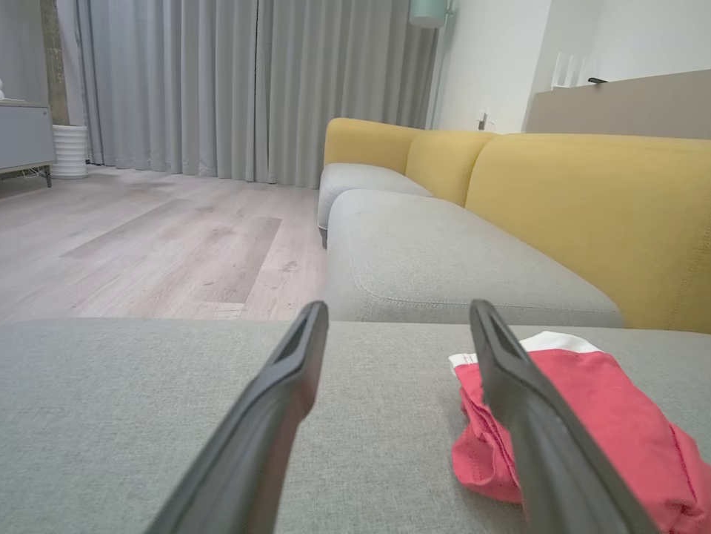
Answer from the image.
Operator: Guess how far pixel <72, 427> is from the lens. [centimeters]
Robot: 24.4 cm
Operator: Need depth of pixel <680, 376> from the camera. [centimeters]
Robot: 34.3 cm
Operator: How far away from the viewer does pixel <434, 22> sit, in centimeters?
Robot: 282.5 cm
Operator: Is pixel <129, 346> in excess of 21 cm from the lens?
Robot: Yes
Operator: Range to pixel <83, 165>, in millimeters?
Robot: 2763 mm
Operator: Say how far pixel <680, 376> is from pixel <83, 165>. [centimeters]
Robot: 342.8 cm
